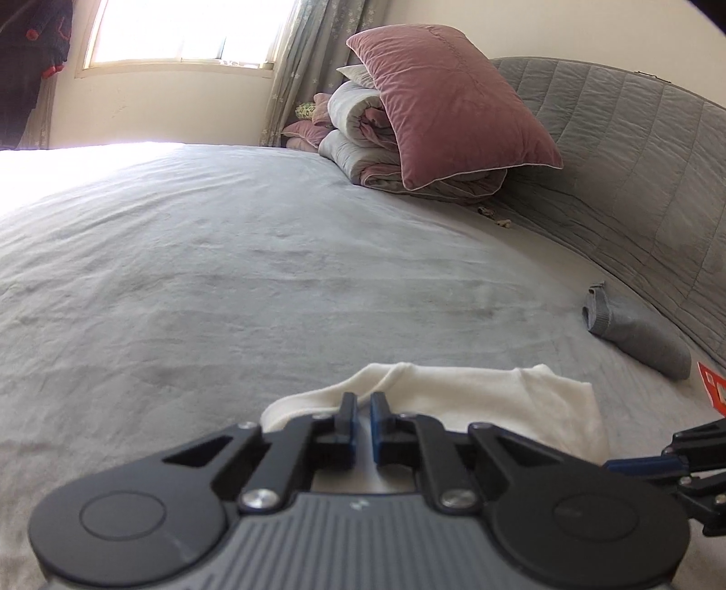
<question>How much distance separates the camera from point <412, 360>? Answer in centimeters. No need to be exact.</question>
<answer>25 centimeters.</answer>
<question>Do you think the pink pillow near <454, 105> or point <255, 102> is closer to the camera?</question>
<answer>The pink pillow near <454, 105>.</answer>
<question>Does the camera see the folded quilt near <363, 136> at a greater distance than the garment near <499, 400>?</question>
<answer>Yes.</answer>
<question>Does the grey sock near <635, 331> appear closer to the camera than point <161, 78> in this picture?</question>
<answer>Yes.</answer>
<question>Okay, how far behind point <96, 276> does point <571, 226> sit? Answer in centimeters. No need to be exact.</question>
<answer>56 centimeters.</answer>
